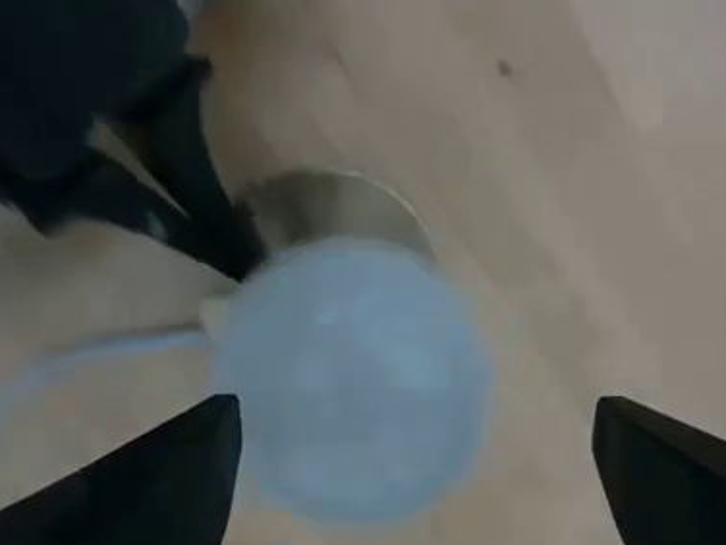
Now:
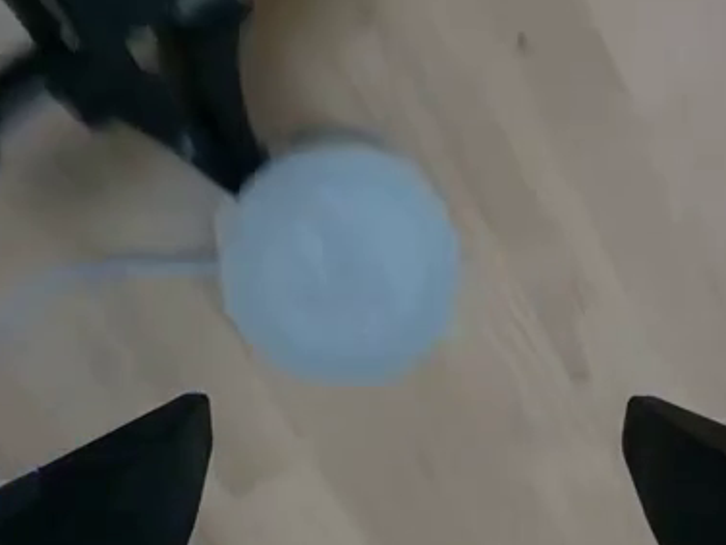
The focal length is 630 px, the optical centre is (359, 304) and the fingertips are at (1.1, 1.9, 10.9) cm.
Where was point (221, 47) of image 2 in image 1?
[181, 115]
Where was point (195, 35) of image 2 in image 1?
[154, 107]
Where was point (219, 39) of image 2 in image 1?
[178, 107]
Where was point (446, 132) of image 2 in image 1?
[428, 170]
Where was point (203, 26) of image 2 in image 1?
[159, 95]
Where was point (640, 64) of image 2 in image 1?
[632, 79]
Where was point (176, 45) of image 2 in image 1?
[135, 121]
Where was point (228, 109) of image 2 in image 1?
[195, 178]
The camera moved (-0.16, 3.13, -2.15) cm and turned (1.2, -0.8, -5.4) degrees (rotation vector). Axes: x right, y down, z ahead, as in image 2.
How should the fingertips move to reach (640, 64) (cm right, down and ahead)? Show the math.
Match in image 1: (632, 79)
Lens distortion: small
With the camera's turn undone = (632, 79) rotated by (-1.2, 0.8, 5.4) degrees = (660, 119)
Shift in y = 119 − 64 = 55 px
Pixels from centre = 119 − 304 = -185 px
Depth = (focal length × move down − pixels from centre × move ahead) ÷ shift = (630 × 3.13 − (-185) × (-2.15)) ÷ 55 = (1971.9 − 397.75) ÷ 55 = 1574.15 ÷ 55 = 28.6 cm
Right of the camera ≈ 12.8 cm
Down from the camera ≈ -11.0 cm
From the fingertips = (right, down, depth) − fingertips = (12.8, -11.0, 28.6) − (1.1, 1.9, 10.9) = (11.7, -12.9, 17.7) cm
Would closing now pinch that exact spot? no
